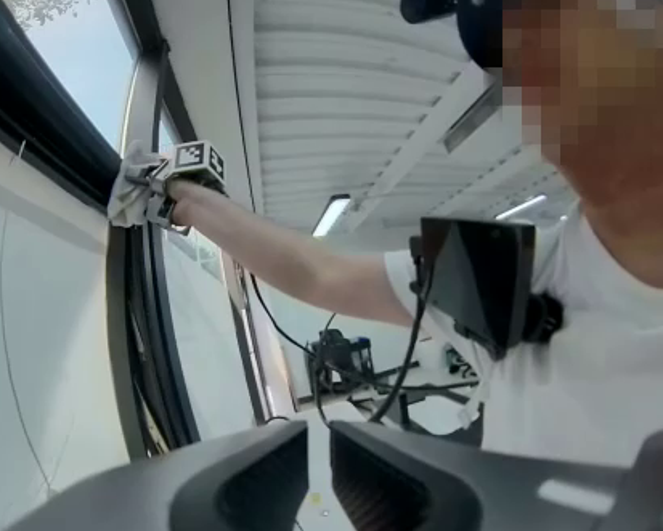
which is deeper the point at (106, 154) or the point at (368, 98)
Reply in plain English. The point at (368, 98) is the more distant one.
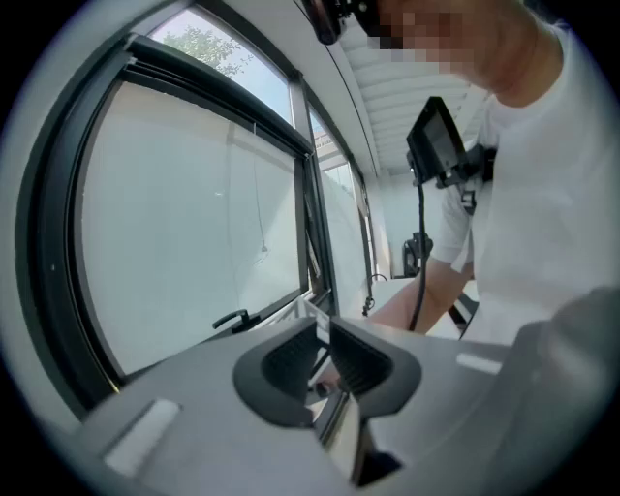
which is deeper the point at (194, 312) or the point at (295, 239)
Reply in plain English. The point at (295, 239) is the more distant one.
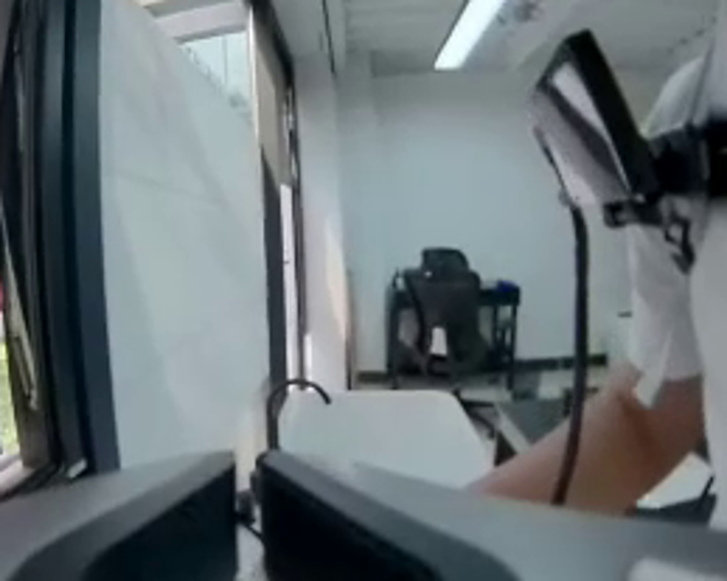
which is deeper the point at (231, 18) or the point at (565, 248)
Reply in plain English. The point at (565, 248) is the more distant one.
